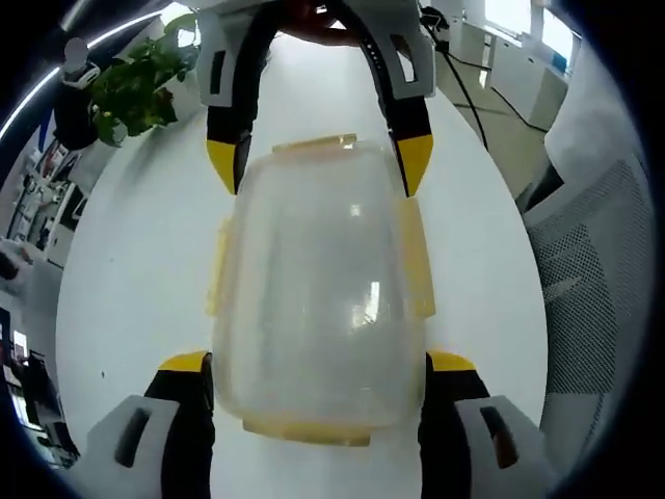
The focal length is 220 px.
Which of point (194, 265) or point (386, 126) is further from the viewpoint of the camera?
point (386, 126)

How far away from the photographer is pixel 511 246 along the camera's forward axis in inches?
6.24

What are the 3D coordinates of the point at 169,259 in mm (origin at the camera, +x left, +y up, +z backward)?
(204, -9, -231)

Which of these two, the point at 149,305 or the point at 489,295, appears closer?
the point at 489,295

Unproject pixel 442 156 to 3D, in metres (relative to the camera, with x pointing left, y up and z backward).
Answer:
(-0.131, 0.110, -0.212)

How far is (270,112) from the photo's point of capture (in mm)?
312

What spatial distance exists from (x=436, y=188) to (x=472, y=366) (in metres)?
0.17

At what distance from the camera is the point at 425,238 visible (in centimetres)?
17.9

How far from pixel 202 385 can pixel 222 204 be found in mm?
223

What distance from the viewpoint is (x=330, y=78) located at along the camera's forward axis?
0.33 m

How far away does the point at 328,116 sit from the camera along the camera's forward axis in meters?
0.27

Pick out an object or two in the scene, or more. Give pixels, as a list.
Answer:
- mesh chair (597, 270)
- potted plant (130, 88)
- container (317, 301)

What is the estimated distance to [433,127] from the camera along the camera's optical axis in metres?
0.23

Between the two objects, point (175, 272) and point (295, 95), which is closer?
point (175, 272)

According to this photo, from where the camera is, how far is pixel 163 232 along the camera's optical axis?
25.4 cm

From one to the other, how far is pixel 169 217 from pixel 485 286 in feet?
1.29

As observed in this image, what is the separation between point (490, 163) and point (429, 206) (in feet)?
0.39

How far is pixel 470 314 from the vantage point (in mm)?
148
